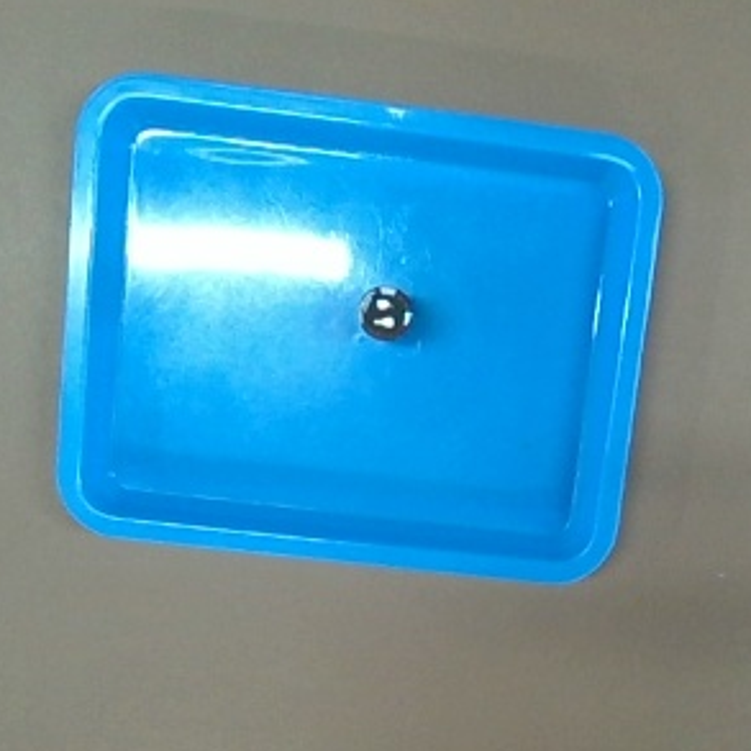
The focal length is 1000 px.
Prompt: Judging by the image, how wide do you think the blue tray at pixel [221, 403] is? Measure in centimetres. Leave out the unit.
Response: 33.4

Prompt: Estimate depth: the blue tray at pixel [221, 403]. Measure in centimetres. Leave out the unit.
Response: 60.4

